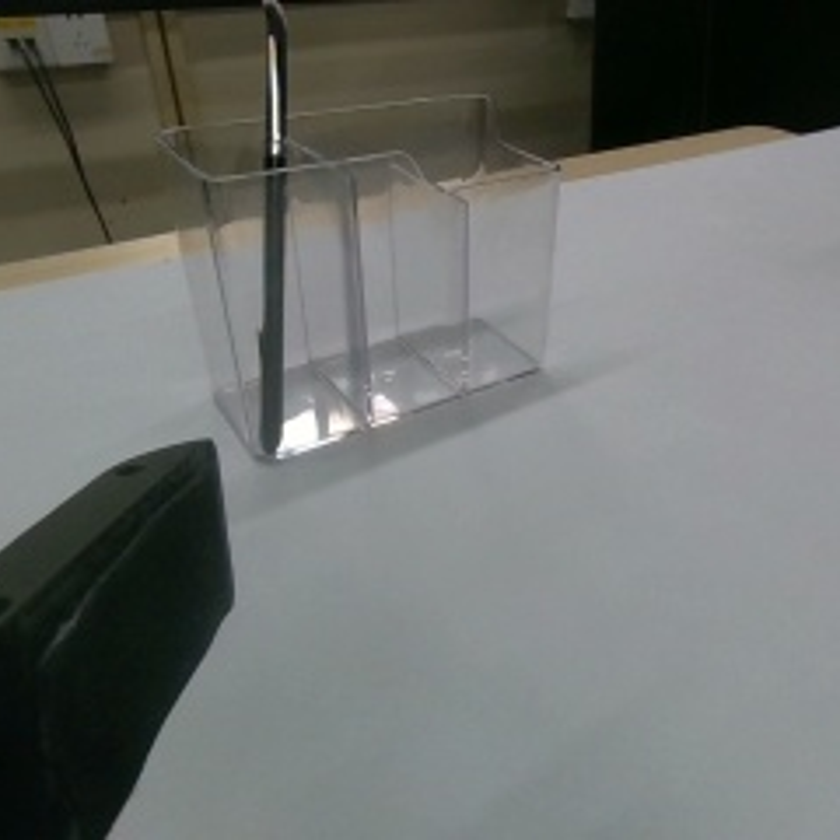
<question>What would you say the width of the holder is in cm? A rough figure will do.</question>
<answer>It's about 13cm across.</answer>
